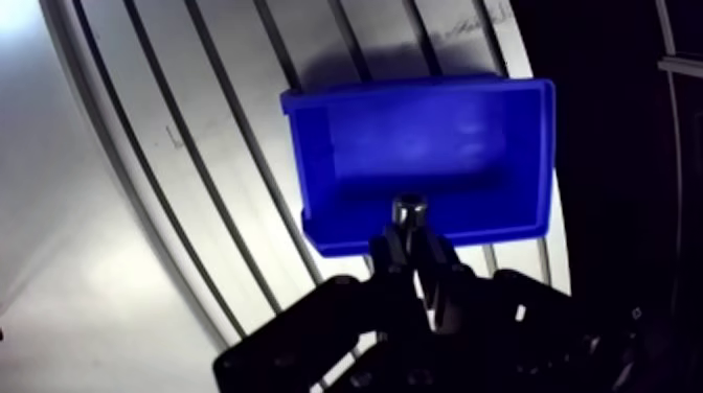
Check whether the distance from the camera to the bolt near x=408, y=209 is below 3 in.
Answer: no
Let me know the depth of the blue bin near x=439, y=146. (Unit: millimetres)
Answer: 298 mm
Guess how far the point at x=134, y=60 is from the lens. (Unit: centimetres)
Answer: 29 cm
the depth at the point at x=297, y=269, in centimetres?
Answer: 35 cm
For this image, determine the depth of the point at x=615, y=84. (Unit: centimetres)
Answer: 109 cm
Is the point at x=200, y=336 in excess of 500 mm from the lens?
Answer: no
